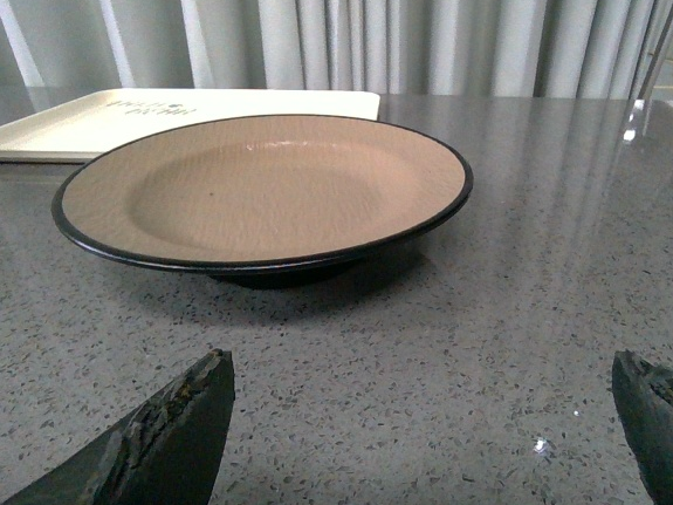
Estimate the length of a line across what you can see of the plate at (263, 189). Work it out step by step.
True size ~ 20.4 cm
Opposite edges: (53, 201), (466, 201)
Size in the image = 466 - 53 = 413 px
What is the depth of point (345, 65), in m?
0.671
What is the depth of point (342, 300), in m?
0.240
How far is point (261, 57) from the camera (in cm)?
70.0
